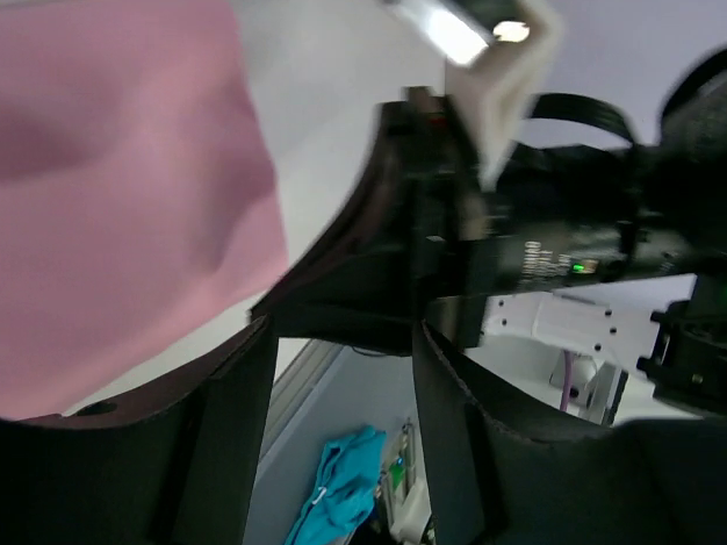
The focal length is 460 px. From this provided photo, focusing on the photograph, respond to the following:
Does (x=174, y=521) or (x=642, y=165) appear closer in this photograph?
(x=174, y=521)

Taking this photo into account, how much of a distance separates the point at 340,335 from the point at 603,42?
1.938 feet

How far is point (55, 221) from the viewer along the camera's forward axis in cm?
19.9

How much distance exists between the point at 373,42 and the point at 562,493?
47.7 cm

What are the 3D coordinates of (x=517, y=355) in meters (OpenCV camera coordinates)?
(0.345, 0.185, 1.019)

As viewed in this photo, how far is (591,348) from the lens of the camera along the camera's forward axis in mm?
452

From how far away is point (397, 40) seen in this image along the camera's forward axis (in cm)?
49.0

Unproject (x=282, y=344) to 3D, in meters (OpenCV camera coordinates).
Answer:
(-0.083, 0.074, 0.467)

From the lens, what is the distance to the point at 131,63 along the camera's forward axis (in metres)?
0.23

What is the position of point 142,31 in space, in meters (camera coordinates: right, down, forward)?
(-0.118, -0.128, 0.240)

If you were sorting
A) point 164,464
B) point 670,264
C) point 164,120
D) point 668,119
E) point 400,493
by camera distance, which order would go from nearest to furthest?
point 164,464, point 668,119, point 670,264, point 164,120, point 400,493

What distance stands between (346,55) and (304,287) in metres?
0.30

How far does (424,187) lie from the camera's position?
14.7 cm

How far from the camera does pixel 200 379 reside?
9.2 centimetres

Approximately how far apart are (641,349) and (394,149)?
1.261ft

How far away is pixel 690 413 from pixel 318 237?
0.38m

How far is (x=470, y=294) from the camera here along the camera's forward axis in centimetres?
16.6

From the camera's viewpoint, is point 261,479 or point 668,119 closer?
point 668,119

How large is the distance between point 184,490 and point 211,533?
21mm

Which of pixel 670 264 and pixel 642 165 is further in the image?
pixel 670 264

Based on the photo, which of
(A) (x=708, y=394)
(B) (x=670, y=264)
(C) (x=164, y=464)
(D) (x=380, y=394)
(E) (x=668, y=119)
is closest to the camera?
(C) (x=164, y=464)

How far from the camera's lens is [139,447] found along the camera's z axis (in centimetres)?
6.0

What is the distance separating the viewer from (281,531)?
594mm
